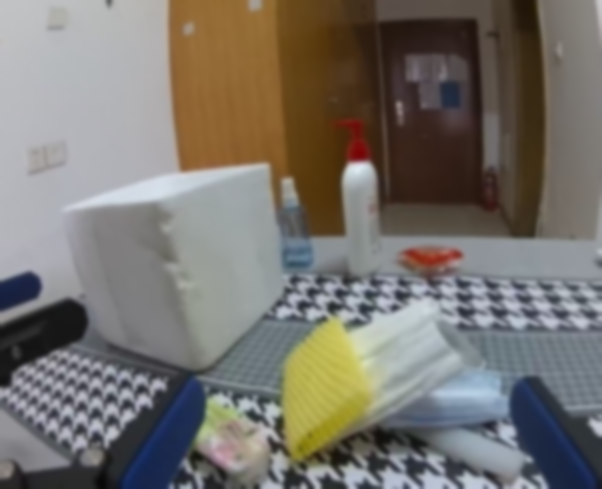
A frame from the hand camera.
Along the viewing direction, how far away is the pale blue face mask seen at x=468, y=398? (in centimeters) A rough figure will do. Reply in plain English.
Maybe 20 cm.
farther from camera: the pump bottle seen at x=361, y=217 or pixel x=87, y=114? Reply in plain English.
Pixel x=87, y=114, by depth.
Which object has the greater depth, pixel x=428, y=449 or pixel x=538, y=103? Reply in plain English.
Pixel x=538, y=103 is farther.
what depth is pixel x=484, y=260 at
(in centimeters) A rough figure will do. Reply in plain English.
47 cm, roughly.
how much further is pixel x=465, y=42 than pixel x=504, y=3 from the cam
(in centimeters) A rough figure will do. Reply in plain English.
Approximately 87 cm.
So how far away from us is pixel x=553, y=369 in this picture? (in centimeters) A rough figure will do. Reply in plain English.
About 24 cm.
